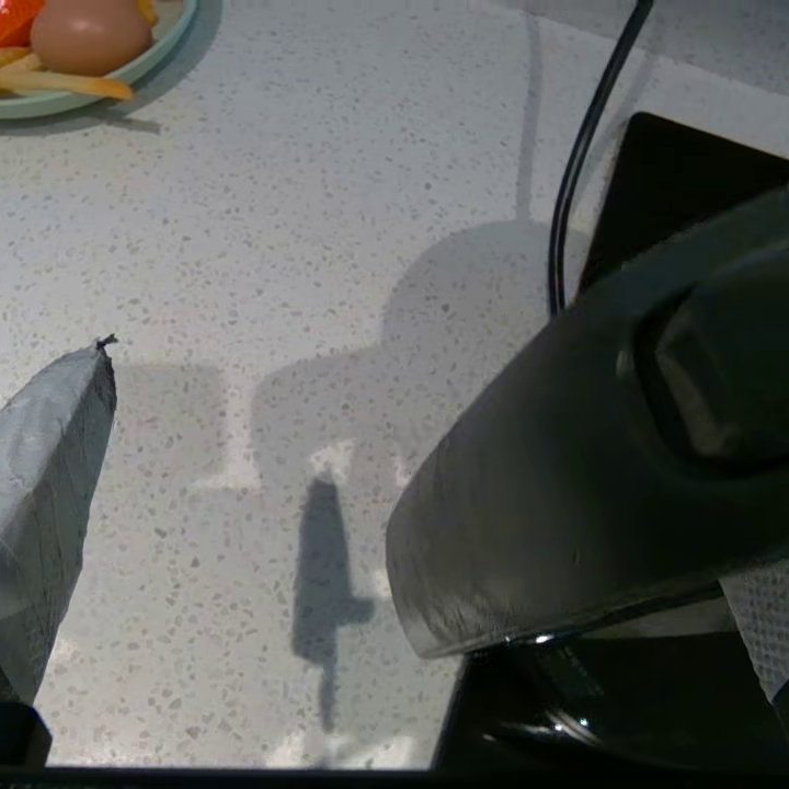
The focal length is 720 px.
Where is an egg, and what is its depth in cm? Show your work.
Location: (90, 32)
Edge pixels: (31, 38), (153, 38)
Span in the image = 153 − 31 = 122 px
Actual span ≈ 6.0 cm
Depth = focal length × actual span / span in the image = 720 × 6.0 / 122 = 35.4 cm
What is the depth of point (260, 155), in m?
0.373
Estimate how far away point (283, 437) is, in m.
0.311
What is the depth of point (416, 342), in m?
0.334
